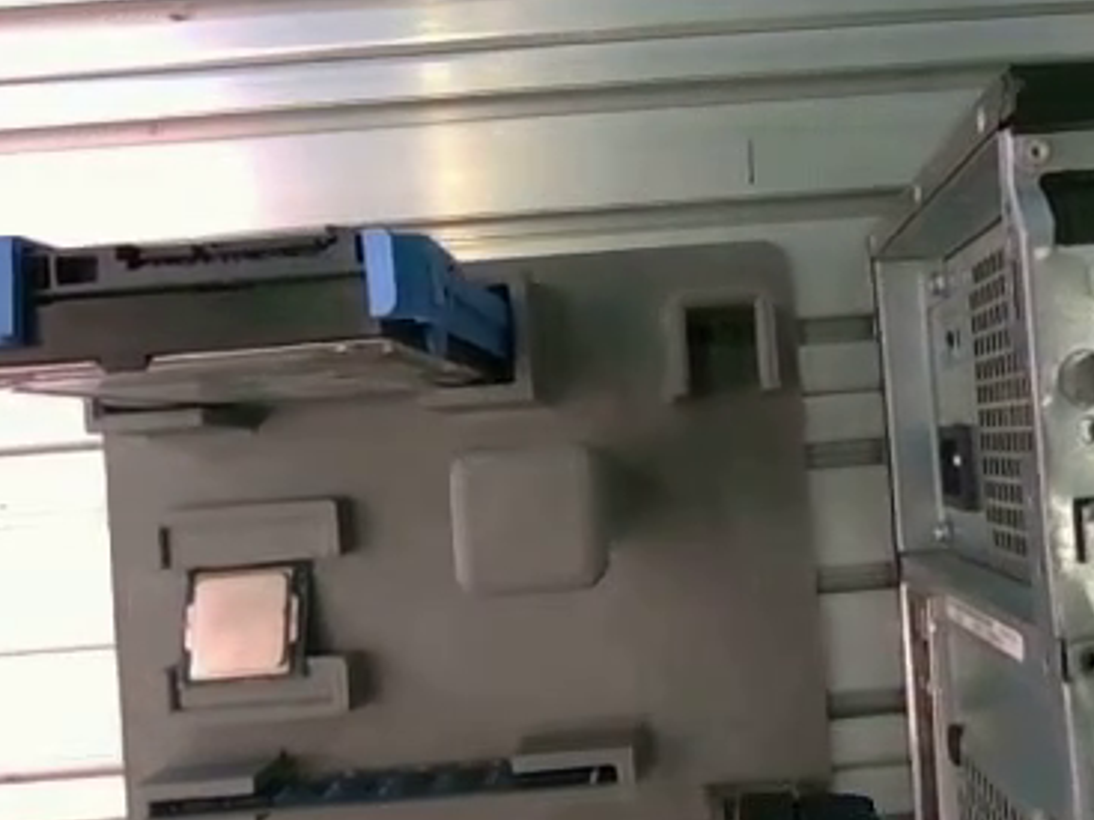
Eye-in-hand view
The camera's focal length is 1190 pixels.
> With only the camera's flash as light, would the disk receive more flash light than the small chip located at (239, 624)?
yes
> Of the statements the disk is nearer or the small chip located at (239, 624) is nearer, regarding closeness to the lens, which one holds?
the disk is nearer
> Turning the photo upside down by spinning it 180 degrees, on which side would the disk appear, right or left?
right
